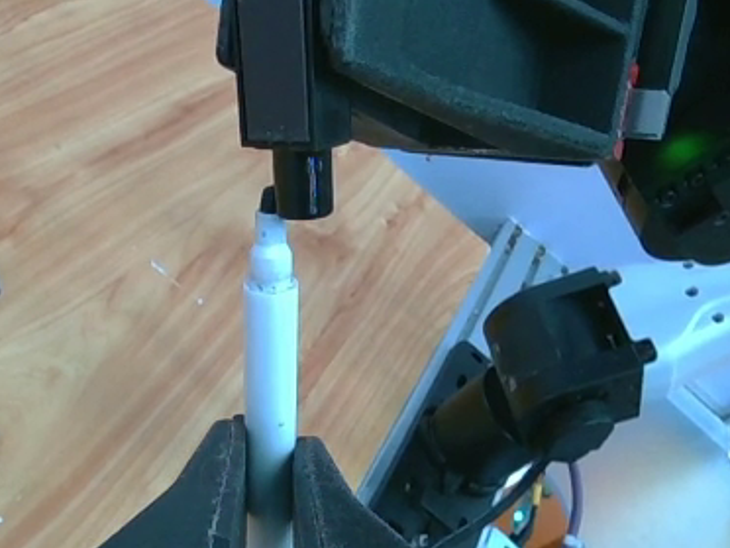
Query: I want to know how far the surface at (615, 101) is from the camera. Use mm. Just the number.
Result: 158
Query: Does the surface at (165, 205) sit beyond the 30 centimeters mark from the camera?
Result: Yes
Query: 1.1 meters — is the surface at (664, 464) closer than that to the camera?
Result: Yes
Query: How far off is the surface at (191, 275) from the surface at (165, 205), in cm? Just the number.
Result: 5.8
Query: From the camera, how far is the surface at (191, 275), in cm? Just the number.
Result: 47.5
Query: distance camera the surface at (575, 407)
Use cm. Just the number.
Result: 40.6
